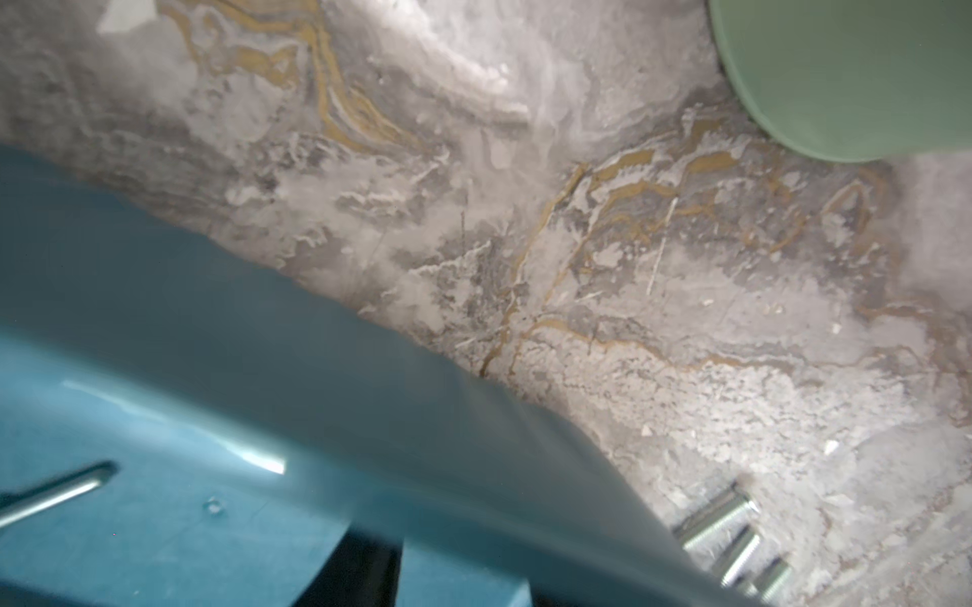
Sideways and up-down adjustment to point the claw at the thin silver-grey metal screw at (x=730, y=563) in inches? Round it. The lateral and vertical move bringing the gripper in line with the thin silver-grey metal screw at (x=730, y=563) is 4 inches right and 2 inches down.
